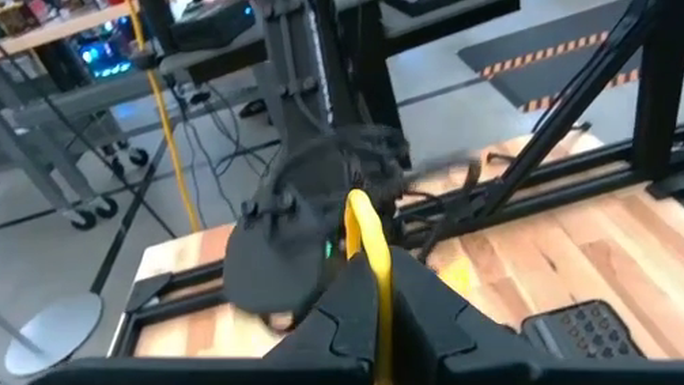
### Is point 594,304 more in the foreground than point 234,180? (Y/N)
Y.

### How far into the scene is point 291,101, counting from the camera? Answer in m.
0.34 m.

### Is point 55,146 set back farther from the camera than point 624,51? (Y/N)
Y.

### How far away from the viewer does point 45,328 sit? Answer in m.
1.77 m.

### Estimate the true distance between point 158,193 and point 234,180. Answer in m.
0.50 m.

### Give me the depth of point 158,193. Answer in m.
2.46 m.

